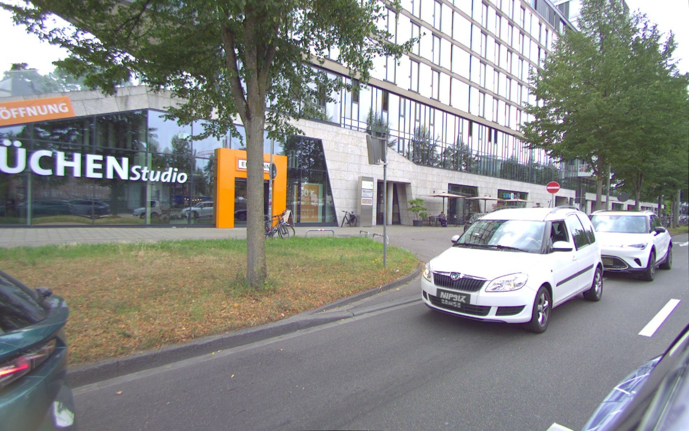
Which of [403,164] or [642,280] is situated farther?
[403,164]

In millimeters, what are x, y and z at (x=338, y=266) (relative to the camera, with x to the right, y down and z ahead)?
(-43, 1213, 8144)

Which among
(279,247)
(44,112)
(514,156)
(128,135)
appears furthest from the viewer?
(514,156)

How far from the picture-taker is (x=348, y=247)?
39.4ft

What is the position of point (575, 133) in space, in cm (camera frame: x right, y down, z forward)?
(1183, -374, 1787)

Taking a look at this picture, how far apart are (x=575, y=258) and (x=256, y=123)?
5.28m

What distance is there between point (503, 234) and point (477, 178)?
3078 cm

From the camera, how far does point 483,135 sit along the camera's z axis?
120ft

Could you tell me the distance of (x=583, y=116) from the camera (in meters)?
16.8

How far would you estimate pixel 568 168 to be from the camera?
2305 inches

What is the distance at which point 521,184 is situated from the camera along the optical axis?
1664 inches

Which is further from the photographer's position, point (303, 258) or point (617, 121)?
point (617, 121)

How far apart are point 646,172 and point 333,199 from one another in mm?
22280

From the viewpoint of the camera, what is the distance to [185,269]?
7197mm

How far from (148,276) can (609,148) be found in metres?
19.2

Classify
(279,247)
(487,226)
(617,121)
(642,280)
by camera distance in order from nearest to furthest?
1. (487,226)
2. (642,280)
3. (279,247)
4. (617,121)

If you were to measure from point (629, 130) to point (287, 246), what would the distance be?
16290mm

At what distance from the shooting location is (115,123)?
2537 centimetres

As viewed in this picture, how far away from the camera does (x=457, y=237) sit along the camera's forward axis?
6187mm

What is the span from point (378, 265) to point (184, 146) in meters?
37.4

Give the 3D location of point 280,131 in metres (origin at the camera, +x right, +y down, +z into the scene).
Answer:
(-1.48, -1.90, 8.87)

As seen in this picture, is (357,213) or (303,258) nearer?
(303,258)

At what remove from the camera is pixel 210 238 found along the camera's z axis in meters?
12.2
